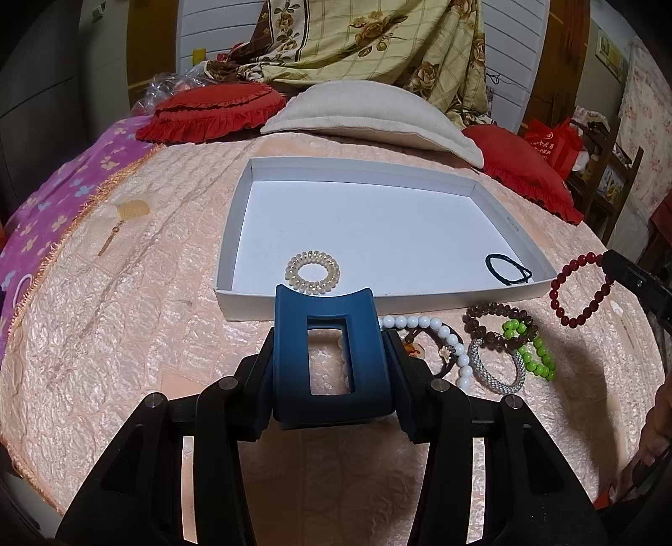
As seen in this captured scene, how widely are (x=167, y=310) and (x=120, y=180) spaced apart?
31.5 centimetres

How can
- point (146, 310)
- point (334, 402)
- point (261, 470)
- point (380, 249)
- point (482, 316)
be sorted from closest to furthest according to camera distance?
point (334, 402), point (261, 470), point (146, 310), point (482, 316), point (380, 249)

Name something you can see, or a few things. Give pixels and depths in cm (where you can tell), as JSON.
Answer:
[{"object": "green bead bracelet", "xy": [534, 349]}, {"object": "pale spiral hair tie", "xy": [313, 273]}, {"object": "peach quilted bedspread", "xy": [126, 336], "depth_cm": 14.2}, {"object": "silver mesh bangle", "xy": [498, 366]}, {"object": "brown bead bracelet", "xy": [496, 324]}, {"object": "shallow white box tray", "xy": [445, 296], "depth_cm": 18.1}]

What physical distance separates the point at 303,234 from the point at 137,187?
0.27 meters

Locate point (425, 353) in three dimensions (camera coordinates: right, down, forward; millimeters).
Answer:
(66, 56, 171)

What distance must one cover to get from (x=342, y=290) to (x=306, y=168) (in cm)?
18.2

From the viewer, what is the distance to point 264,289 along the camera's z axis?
19.4cm

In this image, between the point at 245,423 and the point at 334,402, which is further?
the point at 334,402

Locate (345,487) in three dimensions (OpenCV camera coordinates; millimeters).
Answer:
(7, 116, 106)

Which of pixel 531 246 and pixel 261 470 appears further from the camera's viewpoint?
pixel 531 246

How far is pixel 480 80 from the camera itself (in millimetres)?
705

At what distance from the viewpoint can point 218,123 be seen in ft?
1.24

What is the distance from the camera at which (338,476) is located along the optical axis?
11.1cm

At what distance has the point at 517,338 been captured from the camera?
0.558 feet

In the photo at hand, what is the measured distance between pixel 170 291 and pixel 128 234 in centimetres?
12.1

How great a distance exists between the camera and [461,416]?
0.06m

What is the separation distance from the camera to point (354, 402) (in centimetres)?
8.6

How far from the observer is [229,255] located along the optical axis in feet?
0.63
